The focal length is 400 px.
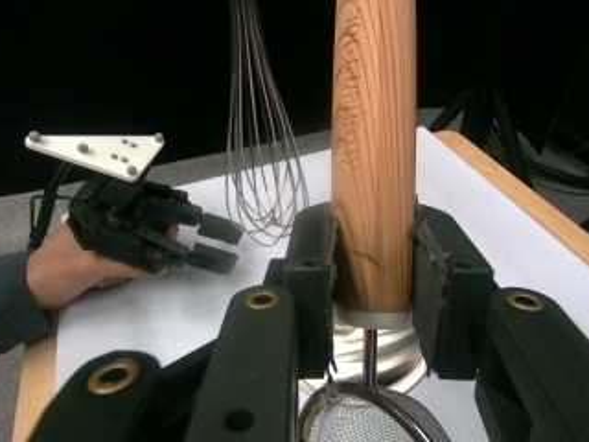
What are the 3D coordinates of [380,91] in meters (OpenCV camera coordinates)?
(0.020, -0.031, 0.093)

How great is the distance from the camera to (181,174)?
143.5 cm

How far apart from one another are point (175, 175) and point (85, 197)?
112.4 centimetres

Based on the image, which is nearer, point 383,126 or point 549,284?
point 383,126

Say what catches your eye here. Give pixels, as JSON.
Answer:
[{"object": "mesh bowl", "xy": [370, 417]}]

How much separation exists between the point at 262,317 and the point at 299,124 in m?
1.455

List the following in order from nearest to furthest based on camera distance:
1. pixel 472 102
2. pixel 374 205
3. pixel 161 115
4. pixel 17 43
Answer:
pixel 374 205 → pixel 17 43 → pixel 161 115 → pixel 472 102

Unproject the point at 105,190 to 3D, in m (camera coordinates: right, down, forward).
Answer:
(-0.146, -0.024, 0.325)

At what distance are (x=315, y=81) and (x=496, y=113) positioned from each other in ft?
2.148

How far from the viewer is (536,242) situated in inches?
16.17

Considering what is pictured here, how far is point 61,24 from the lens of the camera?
1053mm

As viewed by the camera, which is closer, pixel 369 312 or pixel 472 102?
pixel 369 312

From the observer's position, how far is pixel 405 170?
0.308 feet

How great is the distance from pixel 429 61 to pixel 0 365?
168.7 centimetres

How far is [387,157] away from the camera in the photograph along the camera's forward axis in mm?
93

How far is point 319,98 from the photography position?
1.433 metres

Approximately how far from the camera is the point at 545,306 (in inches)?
2.59

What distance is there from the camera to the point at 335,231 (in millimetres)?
93
